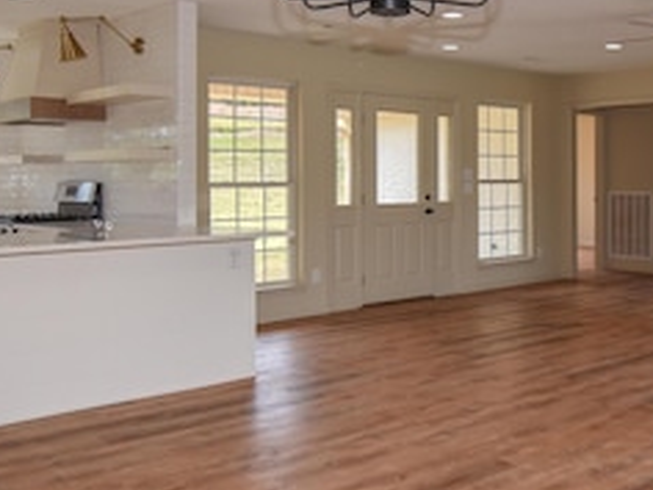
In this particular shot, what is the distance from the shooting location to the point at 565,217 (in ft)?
32.0

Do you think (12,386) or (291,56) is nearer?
(12,386)

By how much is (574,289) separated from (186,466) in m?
6.02

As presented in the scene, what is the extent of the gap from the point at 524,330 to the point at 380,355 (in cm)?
139

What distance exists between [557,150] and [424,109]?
80.6 inches

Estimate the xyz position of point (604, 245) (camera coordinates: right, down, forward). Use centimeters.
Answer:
(357, 1, 1061)

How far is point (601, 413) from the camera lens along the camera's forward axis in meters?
4.26

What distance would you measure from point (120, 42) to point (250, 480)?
4.02m

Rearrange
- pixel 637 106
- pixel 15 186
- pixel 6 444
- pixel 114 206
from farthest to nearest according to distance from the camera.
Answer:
pixel 637 106, pixel 15 186, pixel 114 206, pixel 6 444

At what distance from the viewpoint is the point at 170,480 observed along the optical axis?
3.70 meters

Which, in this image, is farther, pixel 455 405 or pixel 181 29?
pixel 181 29

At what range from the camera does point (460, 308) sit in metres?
7.88

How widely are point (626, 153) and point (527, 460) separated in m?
7.76

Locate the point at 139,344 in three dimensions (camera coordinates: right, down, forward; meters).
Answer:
(-0.99, 0.54, 5.05)

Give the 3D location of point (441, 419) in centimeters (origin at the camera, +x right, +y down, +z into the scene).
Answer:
(59, 87, 432)

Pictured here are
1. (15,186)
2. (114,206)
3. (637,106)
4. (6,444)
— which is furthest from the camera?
(637,106)

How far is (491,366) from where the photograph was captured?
541 centimetres

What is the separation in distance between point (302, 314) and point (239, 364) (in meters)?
2.31

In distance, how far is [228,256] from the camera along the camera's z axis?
539 cm

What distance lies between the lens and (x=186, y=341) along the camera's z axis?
522 centimetres

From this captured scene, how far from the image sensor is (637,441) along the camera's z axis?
379 centimetres

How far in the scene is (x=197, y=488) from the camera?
3.58 m

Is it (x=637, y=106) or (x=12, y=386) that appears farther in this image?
(x=637, y=106)
